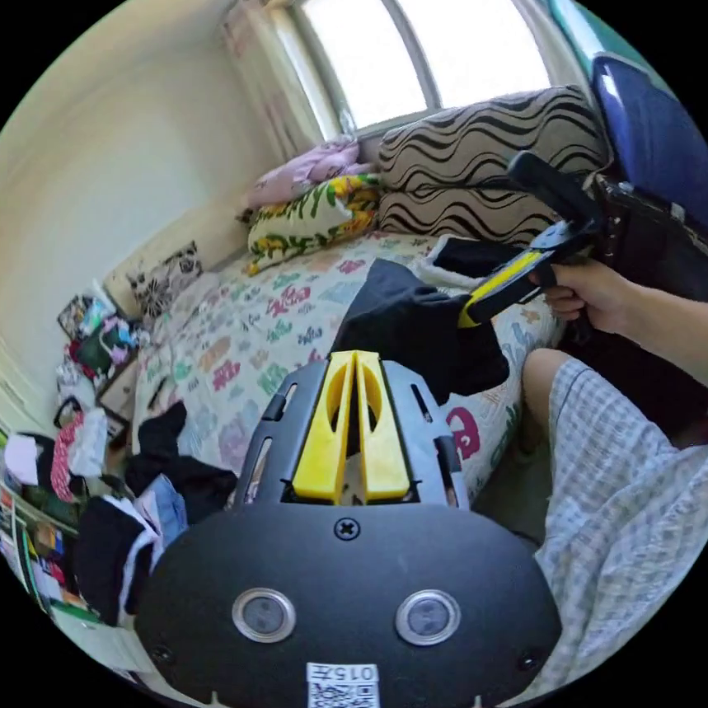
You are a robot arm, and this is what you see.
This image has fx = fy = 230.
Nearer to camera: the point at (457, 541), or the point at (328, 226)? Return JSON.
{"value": "point at (457, 541)"}
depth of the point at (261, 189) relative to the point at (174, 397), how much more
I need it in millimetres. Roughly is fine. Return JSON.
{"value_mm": 627}
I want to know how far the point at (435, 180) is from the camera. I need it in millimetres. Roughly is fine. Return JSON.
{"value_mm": 942}
